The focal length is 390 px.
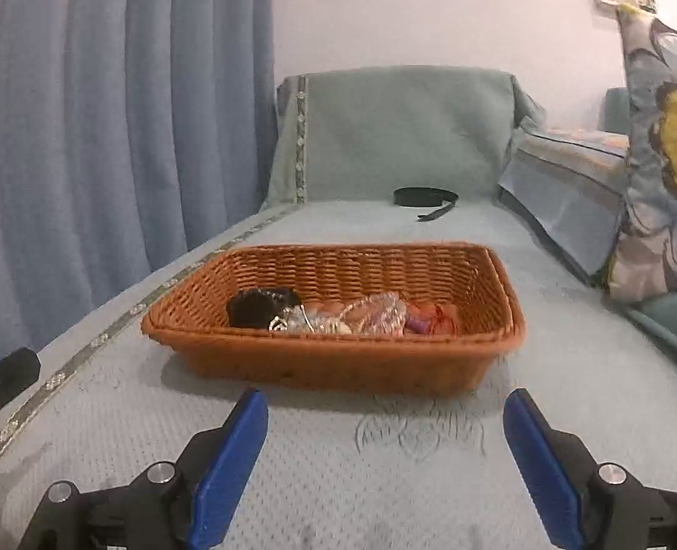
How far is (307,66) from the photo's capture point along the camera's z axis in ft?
4.227

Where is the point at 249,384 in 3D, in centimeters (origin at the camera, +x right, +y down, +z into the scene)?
(-7.3, 8.6, 29.7)

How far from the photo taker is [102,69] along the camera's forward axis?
1.851 feet

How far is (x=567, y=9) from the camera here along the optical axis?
38.79 inches

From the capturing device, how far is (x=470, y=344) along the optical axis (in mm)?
213

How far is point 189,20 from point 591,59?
1.329 metres

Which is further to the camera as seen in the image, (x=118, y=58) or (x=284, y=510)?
(x=118, y=58)

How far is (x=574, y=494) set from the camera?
0.187 feet

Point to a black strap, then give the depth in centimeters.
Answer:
(425, 197), 105.3 centimeters

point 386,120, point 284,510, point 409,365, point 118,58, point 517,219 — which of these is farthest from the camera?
point 386,120

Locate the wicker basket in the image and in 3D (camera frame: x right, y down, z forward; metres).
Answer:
(328,359), at (-0.007, 0.055, 0.249)

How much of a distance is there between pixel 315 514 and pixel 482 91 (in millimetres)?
1229

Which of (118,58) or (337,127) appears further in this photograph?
(337,127)

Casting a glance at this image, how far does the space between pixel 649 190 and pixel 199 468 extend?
45.5cm

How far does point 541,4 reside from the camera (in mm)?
1006

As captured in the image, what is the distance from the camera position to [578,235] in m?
0.514

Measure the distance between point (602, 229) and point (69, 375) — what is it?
2.259 ft

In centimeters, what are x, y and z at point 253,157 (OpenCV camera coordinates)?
(-29.6, -39.9, 125.6)

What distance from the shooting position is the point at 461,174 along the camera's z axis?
3.618ft

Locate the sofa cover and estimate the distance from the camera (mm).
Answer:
[391, 519], 170 mm
